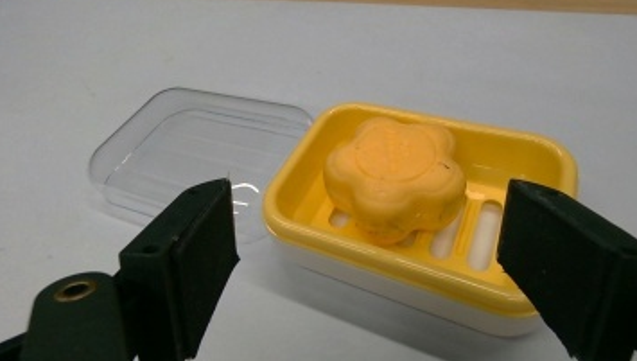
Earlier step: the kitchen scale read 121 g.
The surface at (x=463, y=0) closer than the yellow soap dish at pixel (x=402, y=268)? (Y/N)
N
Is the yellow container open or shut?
open
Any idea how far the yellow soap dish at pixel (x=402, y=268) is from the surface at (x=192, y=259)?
3.8 in
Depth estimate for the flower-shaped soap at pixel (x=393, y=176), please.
6.5 in
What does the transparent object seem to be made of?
clear plastic
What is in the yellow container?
a flower-shaped soap
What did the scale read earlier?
The scale read 121 g.
